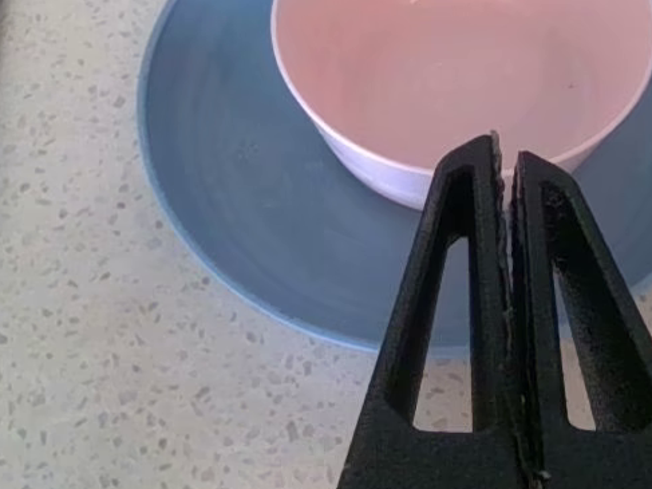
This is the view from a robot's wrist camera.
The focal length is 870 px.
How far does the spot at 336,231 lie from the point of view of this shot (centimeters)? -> 28.4 centimeters
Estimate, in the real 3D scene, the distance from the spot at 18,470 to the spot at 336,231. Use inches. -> 4.7 inches
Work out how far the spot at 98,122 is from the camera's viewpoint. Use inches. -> 12.7 inches
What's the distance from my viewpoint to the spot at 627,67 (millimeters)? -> 256 millimeters
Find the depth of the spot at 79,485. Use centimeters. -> 26.7 centimeters
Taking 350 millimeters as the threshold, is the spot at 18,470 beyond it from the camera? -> No
